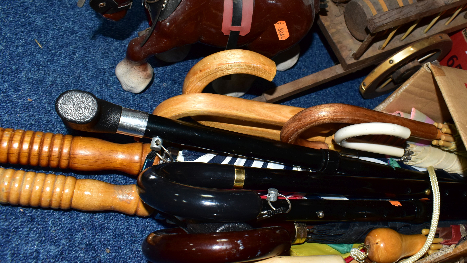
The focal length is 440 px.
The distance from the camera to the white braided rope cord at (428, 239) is 42.3 cm.
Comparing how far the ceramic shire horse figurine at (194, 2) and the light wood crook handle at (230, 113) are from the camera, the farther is the ceramic shire horse figurine.
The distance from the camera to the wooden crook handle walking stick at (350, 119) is 41.5 cm.
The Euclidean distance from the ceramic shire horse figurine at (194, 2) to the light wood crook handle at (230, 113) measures 15.7 cm.
